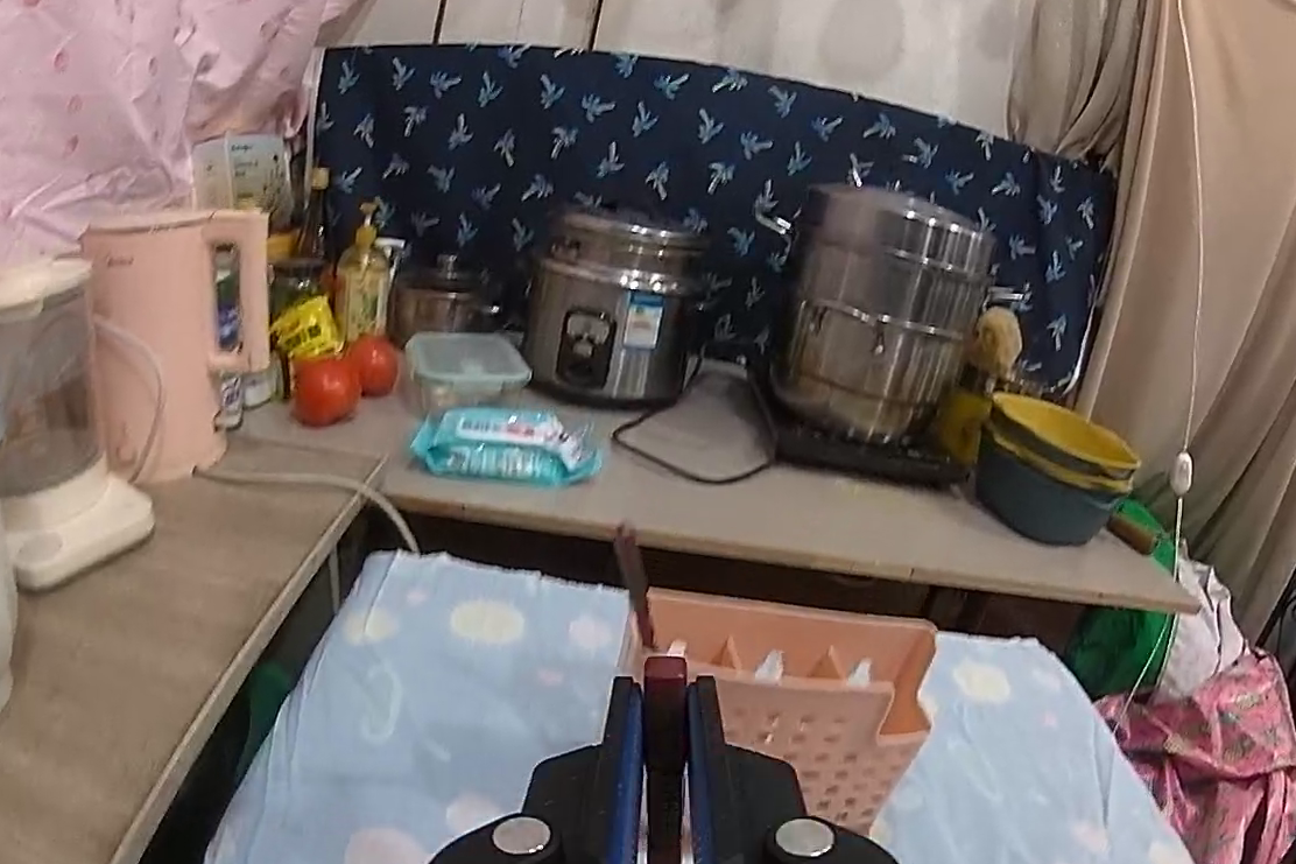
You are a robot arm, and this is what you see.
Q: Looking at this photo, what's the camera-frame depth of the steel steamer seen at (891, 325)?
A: Approximately 32.3 in.
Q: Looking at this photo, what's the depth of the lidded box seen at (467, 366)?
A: Approximately 33.1 in.
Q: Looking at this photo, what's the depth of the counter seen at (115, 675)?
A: Approximately 13.5 in.
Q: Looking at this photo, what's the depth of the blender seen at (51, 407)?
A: Approximately 15.9 in.
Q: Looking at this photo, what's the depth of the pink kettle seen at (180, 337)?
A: Approximately 20.2 in.
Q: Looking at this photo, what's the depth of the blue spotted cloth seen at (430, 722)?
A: Approximately 17.2 in.
